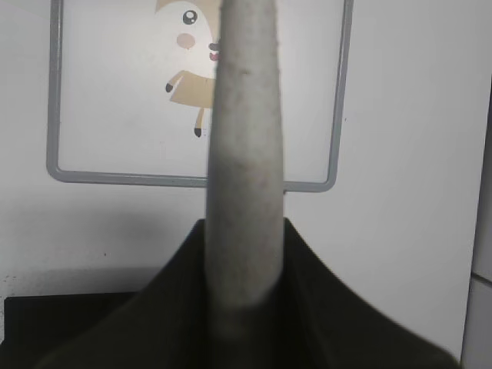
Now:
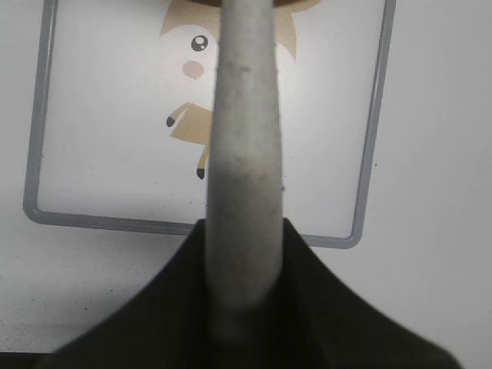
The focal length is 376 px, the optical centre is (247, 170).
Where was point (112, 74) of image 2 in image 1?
[115, 48]
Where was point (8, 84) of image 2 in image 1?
[24, 60]
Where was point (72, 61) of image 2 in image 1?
[79, 38]
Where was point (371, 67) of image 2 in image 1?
[338, 33]
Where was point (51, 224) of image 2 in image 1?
[71, 181]
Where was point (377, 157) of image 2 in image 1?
[347, 112]
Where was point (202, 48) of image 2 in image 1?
[192, 21]
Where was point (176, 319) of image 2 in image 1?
on the gripper
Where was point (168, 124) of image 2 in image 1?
[167, 90]
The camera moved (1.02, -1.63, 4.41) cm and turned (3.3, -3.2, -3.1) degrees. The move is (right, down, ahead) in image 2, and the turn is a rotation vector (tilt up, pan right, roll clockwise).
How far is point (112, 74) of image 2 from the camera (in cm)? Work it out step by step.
Match in image 1: (115, 48)
Lens distortion: small
Without the rotation = (115, 48) rotated by (-3.3, 3.2, 3.1) degrees = (146, 67)
Parallax in x = 146 - 112 = 34 px
Pixels from centre = 146 - 247 = -101 px
Depth = (focal length · move right - pixels from centre · move ahead) / parallax = (376 · 1.02 - (-101) · 4.41) / 34 = (383.52 - (-445.41)) / 34 = 828.93 / 34 = 24.4 cm
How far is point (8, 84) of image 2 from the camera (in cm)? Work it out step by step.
Match in image 1: (24, 60)
Lens distortion: small
Without the rotation = (24, 60) rotated by (-3.3, 3.2, 3.1) degrees = (60, 75)
Parallax in x = 60 - 8 = 52 px
Pixels from centre = 60 - 247 = -187 px
Depth = (focal length · move right - pixels from centre · move ahead) / parallax = (376 · 1.02 - (-187) · 4.41) / 52 = (383.52 - (-824.67)) / 52 = 1208.19 / 52 = 23.2 cm
